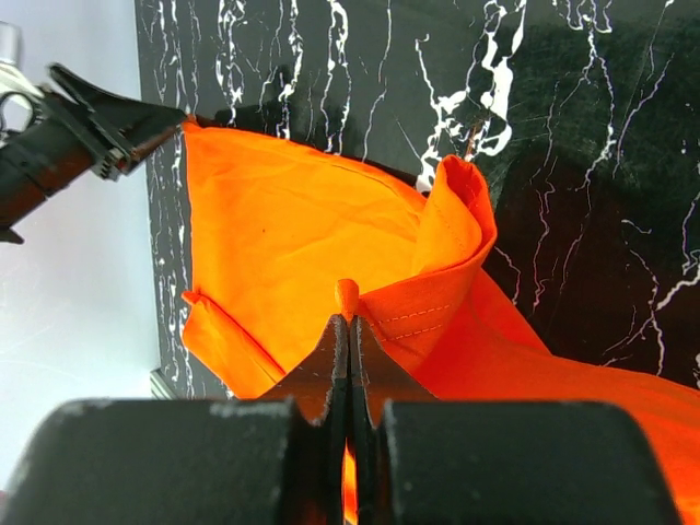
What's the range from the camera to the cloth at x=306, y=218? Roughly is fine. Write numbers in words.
thirty-eight centimetres

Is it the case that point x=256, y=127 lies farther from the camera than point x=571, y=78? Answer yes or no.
yes

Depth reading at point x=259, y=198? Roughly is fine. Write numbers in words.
forty-two centimetres

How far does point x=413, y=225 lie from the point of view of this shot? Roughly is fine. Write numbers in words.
twenty-nine centimetres

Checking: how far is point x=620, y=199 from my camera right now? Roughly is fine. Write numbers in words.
twenty-one centimetres

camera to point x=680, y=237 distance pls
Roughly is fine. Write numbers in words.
nineteen centimetres

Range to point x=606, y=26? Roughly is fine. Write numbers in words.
twenty centimetres

